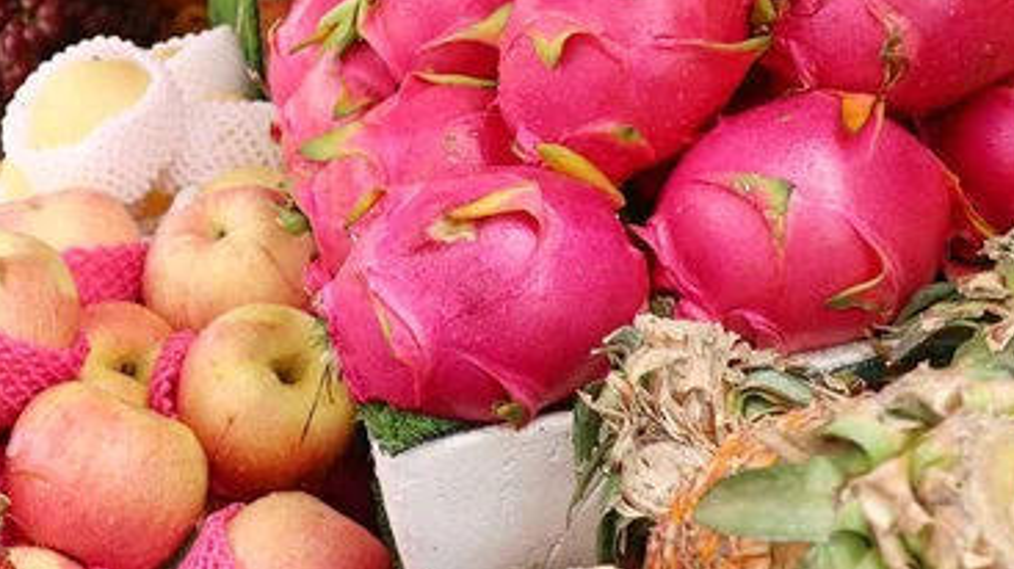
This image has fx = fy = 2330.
Input: What's the grasp width for the dragon fruit @ [484, 294]? Give it in millimetres. No need to be exact. Don't use digits.
Output: One hundred two millimetres.
Input: what's the real distance the pineapple @ [672, 412] to the dragon fruit @ [484, 294]
Give it in millimetres. No need to be exact. Don't use digits.
Output: Seventy-two millimetres.
